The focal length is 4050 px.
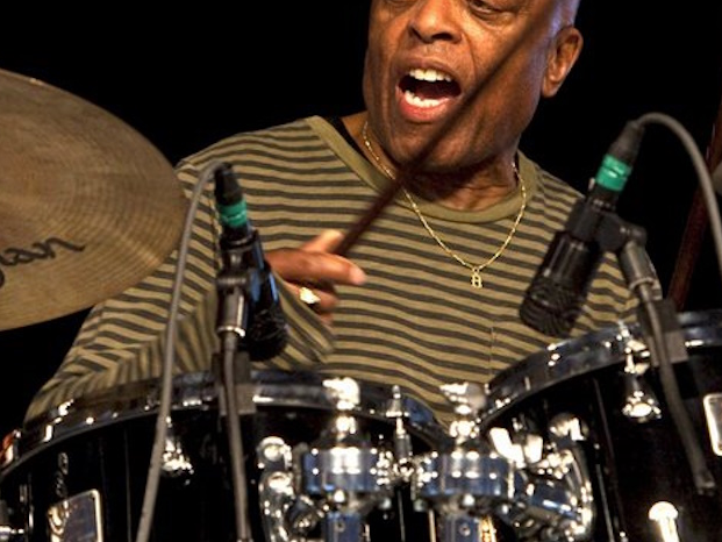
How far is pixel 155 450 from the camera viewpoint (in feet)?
13.6

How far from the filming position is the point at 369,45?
6.79 meters

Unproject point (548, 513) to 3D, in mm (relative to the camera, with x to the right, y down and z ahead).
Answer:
(207, 269, 4487)

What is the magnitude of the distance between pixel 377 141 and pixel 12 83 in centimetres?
242

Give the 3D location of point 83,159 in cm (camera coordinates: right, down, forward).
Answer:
(-32, -13, 470)

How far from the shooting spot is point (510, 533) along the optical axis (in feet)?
15.8

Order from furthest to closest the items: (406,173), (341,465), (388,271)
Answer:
(388,271) → (406,173) → (341,465)

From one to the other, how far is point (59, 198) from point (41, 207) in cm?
6

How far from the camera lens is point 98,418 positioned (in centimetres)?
457

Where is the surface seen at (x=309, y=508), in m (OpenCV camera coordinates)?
(-0.05, 0.25, 4.25)

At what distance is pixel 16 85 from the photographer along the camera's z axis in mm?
4410

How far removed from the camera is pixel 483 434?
4721mm

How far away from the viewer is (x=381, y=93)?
6.67 meters

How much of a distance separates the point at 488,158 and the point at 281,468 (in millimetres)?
2608

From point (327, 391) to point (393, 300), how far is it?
6.09ft

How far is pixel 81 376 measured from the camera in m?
5.11

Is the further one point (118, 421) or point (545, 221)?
point (545, 221)

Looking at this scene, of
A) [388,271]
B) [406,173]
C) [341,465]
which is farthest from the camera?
[388,271]

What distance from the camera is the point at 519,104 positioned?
22.7 feet

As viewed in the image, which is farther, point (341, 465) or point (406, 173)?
point (406, 173)

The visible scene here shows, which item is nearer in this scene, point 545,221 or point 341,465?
point 341,465

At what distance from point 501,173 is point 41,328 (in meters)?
0.95

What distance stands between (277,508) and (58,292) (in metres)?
0.96
